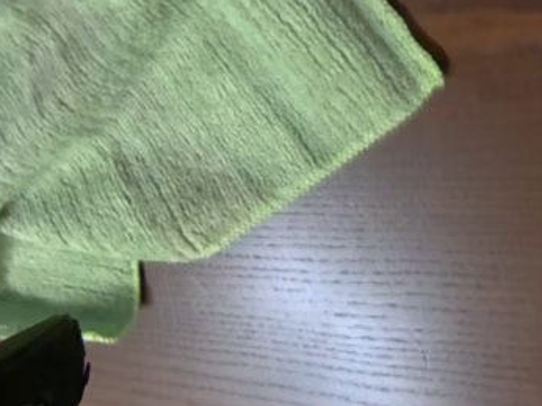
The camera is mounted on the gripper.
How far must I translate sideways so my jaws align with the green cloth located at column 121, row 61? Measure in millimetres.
89 mm to the left.
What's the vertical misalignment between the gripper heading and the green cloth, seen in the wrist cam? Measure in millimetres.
26 mm up.
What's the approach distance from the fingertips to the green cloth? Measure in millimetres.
Around 146 mm.
